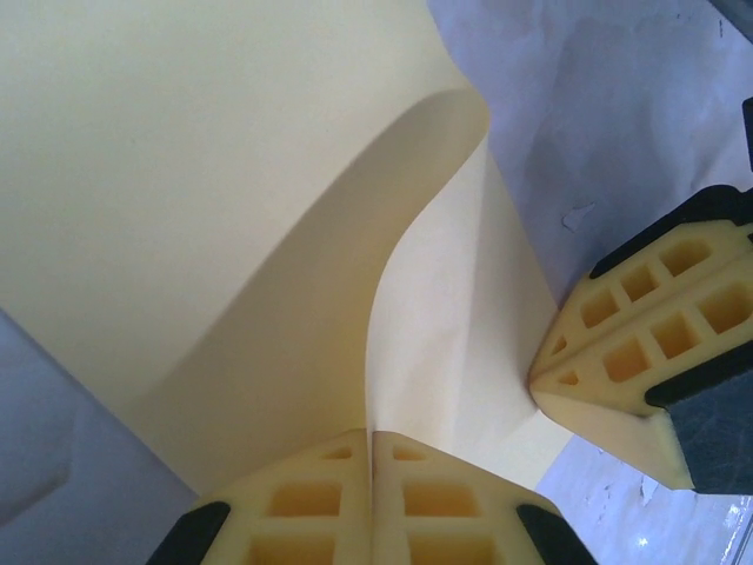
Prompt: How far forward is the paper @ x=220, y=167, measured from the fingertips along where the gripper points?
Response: I'd say 13 millimeters.

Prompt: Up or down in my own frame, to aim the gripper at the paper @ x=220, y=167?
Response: Move up.

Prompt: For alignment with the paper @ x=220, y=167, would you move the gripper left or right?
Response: Left, no doubt.

